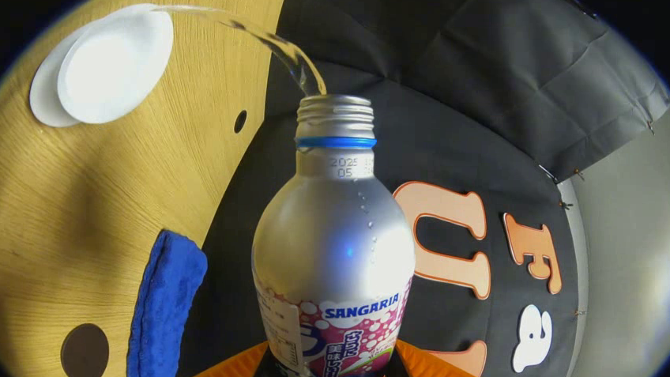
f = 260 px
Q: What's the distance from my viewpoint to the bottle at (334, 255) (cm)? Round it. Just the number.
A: 7
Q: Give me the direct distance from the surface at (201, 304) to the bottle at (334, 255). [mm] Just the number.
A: 458
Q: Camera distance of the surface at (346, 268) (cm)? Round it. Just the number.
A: 7
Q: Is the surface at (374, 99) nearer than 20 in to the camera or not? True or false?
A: false
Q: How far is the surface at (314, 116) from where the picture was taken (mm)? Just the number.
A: 85
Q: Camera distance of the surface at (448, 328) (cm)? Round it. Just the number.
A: 41
